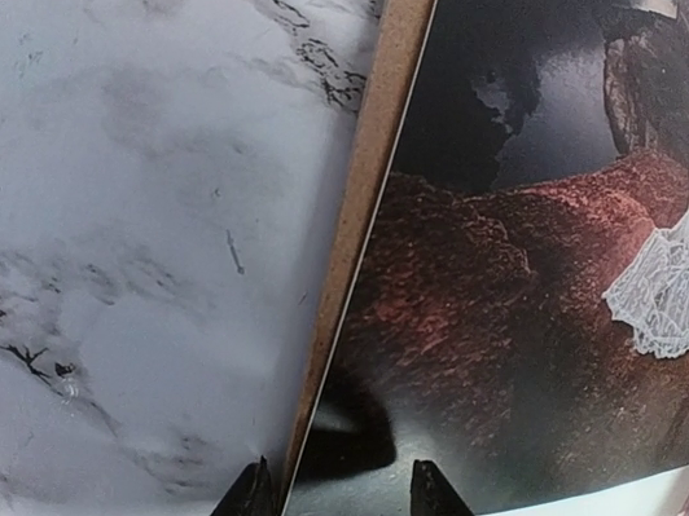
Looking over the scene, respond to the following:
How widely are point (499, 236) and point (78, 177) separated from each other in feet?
0.313

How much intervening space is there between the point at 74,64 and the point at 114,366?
0.061 metres

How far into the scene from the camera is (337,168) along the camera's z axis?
8.9 cm

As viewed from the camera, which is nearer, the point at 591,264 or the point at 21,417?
the point at 21,417

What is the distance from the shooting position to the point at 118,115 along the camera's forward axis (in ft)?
0.236

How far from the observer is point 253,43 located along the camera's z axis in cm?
7.9

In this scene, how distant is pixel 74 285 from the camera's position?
0.243 ft

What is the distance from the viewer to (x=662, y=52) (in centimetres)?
12.0

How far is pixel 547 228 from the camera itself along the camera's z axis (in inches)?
4.32

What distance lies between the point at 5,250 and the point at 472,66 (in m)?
0.110

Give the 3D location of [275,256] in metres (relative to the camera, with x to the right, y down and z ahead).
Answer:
(-0.014, 0.000, 0.088)

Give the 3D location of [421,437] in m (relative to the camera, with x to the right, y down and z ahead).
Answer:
(0.020, 0.047, 0.108)

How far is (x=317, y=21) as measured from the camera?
0.082 m

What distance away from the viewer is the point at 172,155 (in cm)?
7.7

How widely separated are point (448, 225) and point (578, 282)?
5.2 centimetres

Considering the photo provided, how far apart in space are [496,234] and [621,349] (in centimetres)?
7.9

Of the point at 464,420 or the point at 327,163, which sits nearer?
the point at 327,163

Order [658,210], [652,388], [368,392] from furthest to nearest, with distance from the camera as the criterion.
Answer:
[652,388] > [658,210] > [368,392]

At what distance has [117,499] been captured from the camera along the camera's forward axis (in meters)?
0.083

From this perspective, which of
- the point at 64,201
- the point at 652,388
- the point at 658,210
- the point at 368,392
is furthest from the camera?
the point at 652,388

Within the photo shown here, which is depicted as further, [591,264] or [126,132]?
[591,264]

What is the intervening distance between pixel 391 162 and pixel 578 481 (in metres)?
0.148

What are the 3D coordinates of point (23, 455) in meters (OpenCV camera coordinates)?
(-0.072, 0.045, 0.073)
